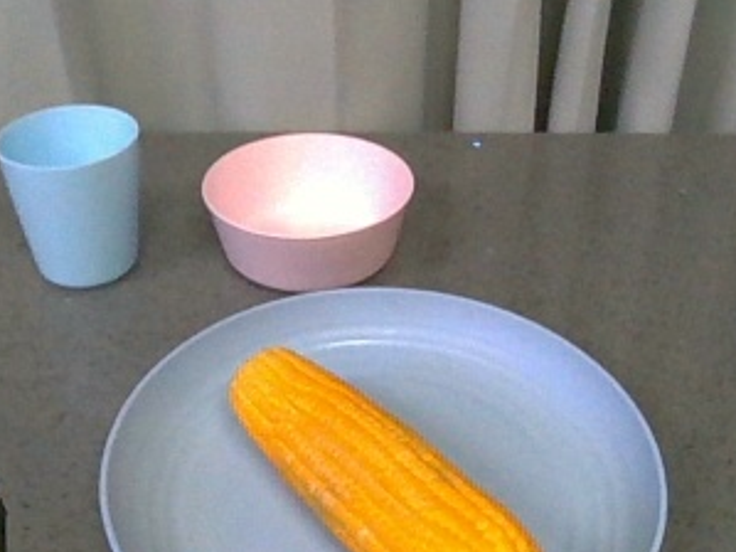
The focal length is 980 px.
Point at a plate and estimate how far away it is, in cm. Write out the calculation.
Pixel: (217, 548)
Edge pixels: (102, 497), (665, 497)
Size in the image = 665 - 102 = 563 px
Actual size ~ 21.6 cm
Depth = focal length * actual size / size in the image = 980 * 21.6 / 563 = 37.6 cm
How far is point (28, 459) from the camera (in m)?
0.43
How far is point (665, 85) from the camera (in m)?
0.68
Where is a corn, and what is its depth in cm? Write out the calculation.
Pixel: (432, 535)
Edge pixels: (338, 537), (430, 444)
Size in the image = sqrt((430 - 338)**2 + (537 - 444)**2) = 131 px
Actual size ~ 4.8 cm
Depth = focal length * actual size / size in the image = 980 * 4.8 / 131 = 35.9 cm
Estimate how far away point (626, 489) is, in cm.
38.9
